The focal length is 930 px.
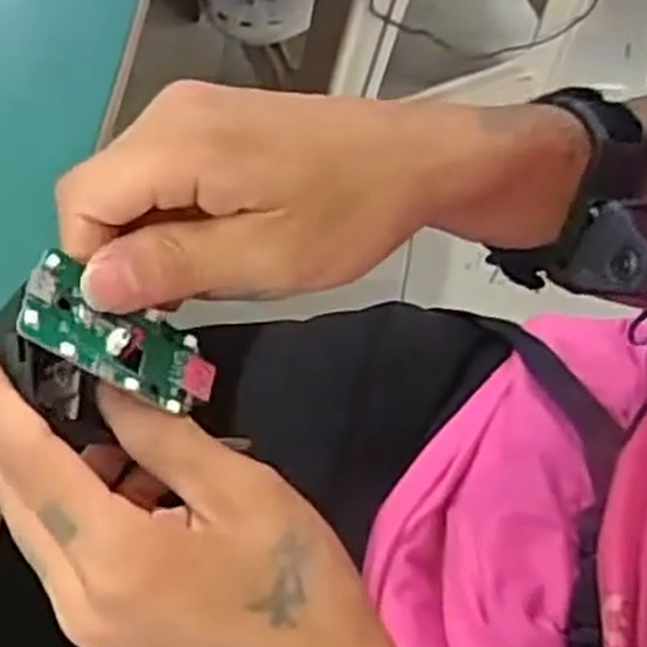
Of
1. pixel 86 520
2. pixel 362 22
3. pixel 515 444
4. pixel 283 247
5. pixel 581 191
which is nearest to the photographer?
pixel 86 520

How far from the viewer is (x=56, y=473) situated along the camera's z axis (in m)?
0.241

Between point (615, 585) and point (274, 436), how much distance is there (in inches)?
7.98

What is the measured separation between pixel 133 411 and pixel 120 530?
0.145 feet

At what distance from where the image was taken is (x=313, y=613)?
26.0 centimetres

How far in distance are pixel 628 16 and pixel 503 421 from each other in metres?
1.142

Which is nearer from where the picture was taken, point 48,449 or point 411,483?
point 48,449

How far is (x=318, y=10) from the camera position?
1154 millimetres

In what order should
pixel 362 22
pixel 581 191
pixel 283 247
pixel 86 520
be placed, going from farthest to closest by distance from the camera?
1. pixel 362 22
2. pixel 581 191
3. pixel 283 247
4. pixel 86 520

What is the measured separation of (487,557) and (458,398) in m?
0.112

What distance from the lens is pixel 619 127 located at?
0.367 m

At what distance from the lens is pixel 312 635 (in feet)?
0.846

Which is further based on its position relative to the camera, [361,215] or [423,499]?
[423,499]

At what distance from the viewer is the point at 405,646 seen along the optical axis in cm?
49.9

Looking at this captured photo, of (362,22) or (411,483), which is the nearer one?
(411,483)

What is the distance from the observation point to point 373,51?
3.370 feet

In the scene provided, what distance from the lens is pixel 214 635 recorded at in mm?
249

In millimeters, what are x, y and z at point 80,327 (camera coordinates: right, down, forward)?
(-71, 1, 266)

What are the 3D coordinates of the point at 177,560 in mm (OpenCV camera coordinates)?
(-39, 64, 244)

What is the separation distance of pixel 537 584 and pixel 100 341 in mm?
294

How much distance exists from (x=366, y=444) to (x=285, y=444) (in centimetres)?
4.9

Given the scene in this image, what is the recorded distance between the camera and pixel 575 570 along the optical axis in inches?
18.28

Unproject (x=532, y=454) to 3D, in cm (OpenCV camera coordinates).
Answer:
(10.9, 7.0, 50.1)
